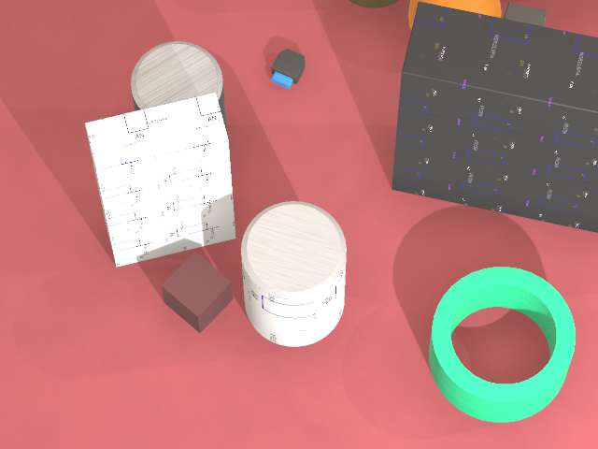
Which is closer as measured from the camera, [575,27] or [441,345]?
[441,345]

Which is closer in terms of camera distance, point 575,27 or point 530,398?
point 530,398

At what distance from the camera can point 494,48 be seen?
1.622 meters

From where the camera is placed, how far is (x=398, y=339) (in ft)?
5.783

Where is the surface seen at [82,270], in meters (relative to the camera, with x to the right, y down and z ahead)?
(-0.162, 0.035, 1.784)

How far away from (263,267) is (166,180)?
91 millimetres

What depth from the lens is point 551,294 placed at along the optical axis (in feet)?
5.657

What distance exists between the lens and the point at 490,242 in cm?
179.1

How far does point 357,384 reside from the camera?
1.750 metres

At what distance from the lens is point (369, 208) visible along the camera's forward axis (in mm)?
1802

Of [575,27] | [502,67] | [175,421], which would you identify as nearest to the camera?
[502,67]

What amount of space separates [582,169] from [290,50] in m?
0.271

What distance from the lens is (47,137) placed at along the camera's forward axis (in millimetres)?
1824

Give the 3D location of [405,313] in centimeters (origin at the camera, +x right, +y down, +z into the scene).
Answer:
(7.9, 6.6, 177.0)

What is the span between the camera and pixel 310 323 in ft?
5.622

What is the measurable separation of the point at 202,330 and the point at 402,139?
0.207 m

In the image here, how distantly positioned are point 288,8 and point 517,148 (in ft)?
0.877

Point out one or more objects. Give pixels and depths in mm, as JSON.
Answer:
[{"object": "cube", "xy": [197, 292], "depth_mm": 1738}, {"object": "plug", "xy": [288, 68], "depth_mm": 1833}]
